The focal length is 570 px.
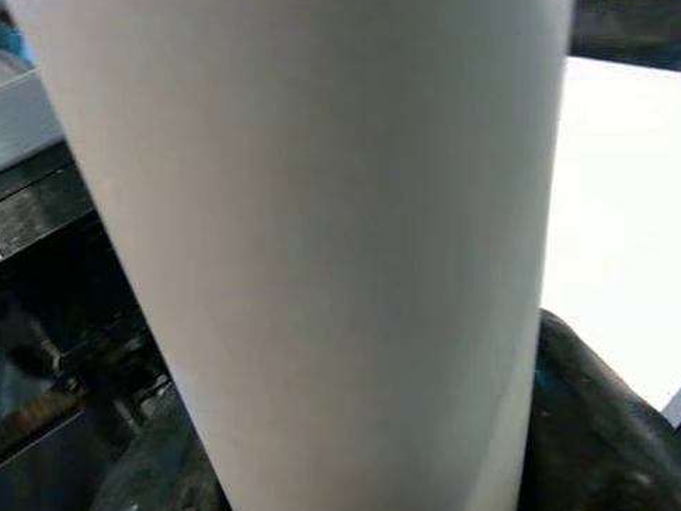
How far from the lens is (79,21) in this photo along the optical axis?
0.139 feet

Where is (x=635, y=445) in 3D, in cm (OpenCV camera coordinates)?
(2.9, 1.9, 5.7)

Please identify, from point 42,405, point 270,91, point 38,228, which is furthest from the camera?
point 42,405

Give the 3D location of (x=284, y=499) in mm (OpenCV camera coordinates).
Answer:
(-6, 24, 55)

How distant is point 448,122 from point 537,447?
3.7cm

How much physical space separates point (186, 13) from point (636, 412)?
57 mm

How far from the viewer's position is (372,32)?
4.0cm

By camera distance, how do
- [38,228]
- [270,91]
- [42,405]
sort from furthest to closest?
1. [42,405]
2. [38,228]
3. [270,91]

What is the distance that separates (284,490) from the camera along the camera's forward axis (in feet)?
0.178

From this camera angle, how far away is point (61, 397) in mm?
133

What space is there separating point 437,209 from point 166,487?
3.8 centimetres

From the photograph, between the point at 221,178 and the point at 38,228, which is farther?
the point at 38,228

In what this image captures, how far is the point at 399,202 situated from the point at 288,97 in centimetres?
1.3

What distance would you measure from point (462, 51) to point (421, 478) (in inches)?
1.49

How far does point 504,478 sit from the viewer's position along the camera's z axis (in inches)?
2.38

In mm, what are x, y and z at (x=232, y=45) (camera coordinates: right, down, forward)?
(-8, -15, 40)

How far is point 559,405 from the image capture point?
0.062 meters

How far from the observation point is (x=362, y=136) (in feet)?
0.145

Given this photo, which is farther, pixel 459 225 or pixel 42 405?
pixel 42 405

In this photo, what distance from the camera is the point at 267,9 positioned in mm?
38

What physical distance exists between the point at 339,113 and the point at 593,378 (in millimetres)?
42

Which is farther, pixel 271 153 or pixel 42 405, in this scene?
pixel 42 405

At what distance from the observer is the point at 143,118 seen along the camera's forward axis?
4.5 cm
